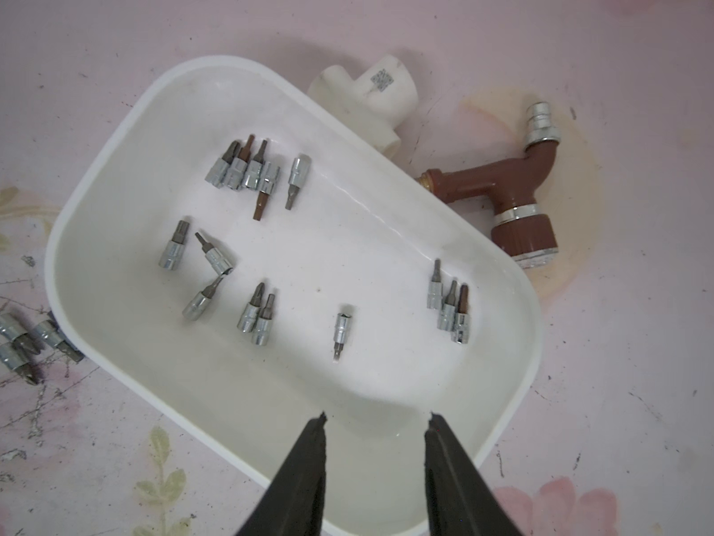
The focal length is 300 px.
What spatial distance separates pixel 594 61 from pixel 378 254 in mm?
215

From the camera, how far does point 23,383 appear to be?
0.23 meters

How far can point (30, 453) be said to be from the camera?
0.23 metres

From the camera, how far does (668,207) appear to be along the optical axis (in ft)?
0.71

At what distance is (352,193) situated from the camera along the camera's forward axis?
0.702 ft

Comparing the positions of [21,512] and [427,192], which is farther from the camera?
[21,512]

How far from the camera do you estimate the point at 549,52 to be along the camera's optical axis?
21.6 cm

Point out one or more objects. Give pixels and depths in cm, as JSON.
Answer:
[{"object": "white pipe fitting", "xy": [375, 102], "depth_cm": 18.3}, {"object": "brown pipe fitting", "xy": [504, 185], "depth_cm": 19.5}, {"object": "white storage box", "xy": [365, 259], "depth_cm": 21.8}]

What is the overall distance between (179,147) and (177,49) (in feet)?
0.28

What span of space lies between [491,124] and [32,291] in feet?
1.15

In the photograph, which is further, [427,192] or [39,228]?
[39,228]

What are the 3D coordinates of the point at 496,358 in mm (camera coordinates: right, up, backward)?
(87, -52, -183)

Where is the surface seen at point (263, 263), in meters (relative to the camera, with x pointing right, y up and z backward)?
(-0.066, 0.003, -0.219)

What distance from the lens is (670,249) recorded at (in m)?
0.22

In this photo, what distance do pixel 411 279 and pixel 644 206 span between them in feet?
0.62

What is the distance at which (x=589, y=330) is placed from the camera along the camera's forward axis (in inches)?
8.69

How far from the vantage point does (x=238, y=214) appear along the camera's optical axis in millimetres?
219
